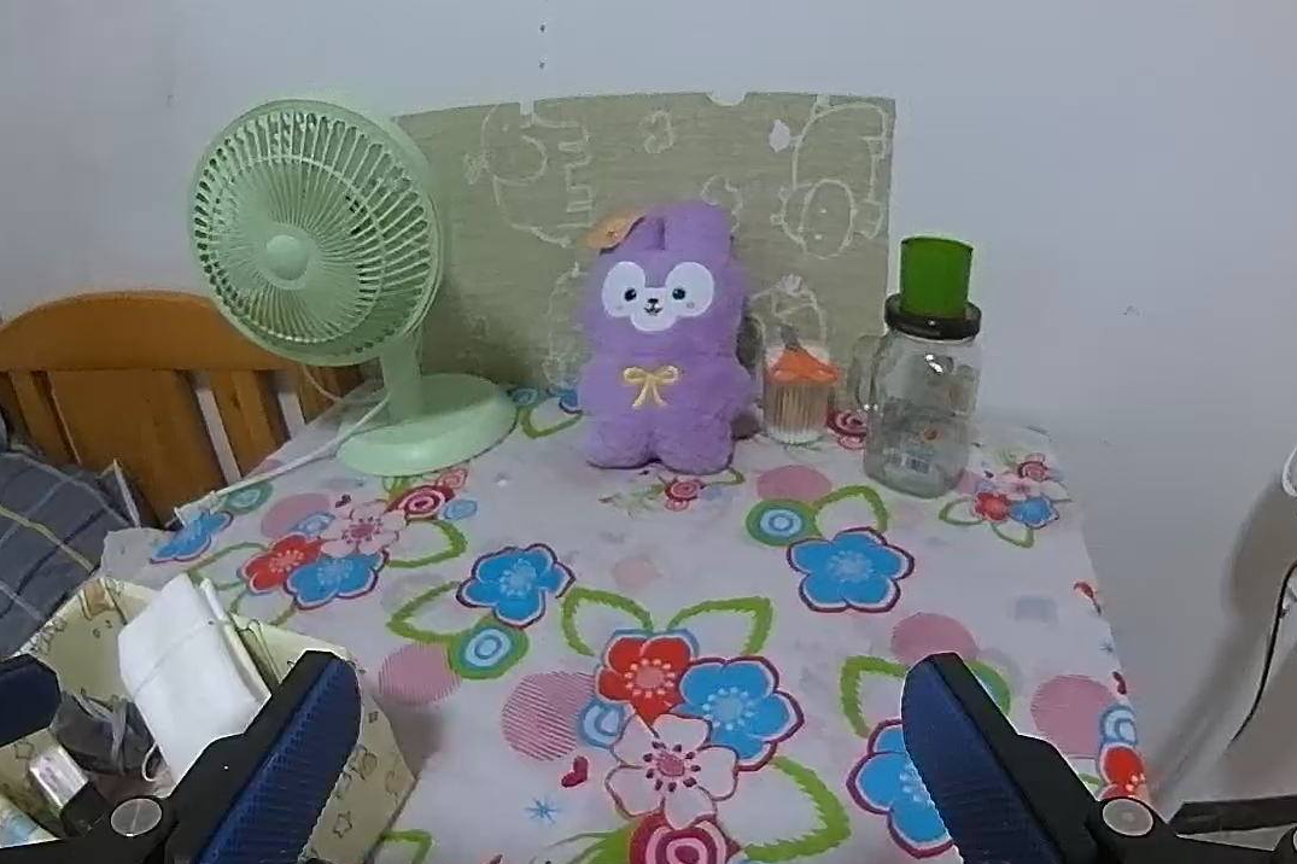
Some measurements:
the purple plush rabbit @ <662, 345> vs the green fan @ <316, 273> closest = green fan
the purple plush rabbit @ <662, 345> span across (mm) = 122
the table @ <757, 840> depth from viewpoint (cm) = 31
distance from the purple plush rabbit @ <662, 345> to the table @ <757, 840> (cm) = 37
